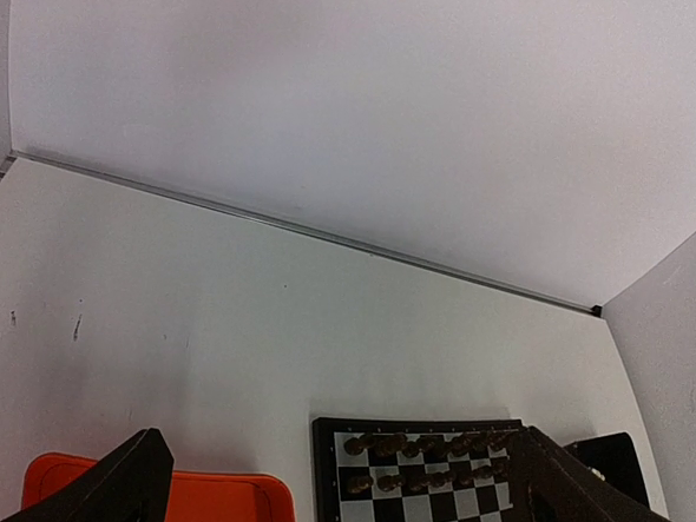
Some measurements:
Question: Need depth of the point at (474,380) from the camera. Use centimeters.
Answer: About 48.6 cm.

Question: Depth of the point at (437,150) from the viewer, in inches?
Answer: About 17.9 in.

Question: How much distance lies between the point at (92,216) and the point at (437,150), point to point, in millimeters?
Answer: 394 mm or so.

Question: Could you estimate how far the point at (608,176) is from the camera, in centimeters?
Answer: I'd say 50.2 cm.

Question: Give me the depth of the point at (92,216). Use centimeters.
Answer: It's 36.4 cm away.

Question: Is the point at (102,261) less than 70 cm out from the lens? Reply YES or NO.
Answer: YES

